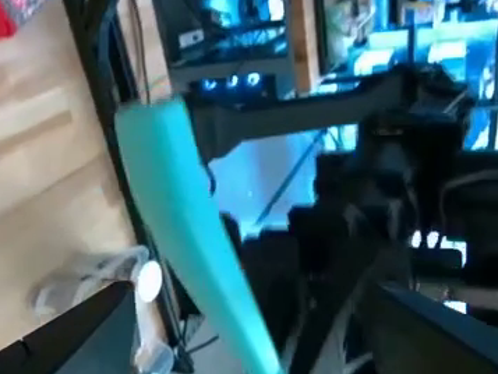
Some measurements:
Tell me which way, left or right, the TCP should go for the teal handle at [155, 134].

left

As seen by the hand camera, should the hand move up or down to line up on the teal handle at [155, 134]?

up

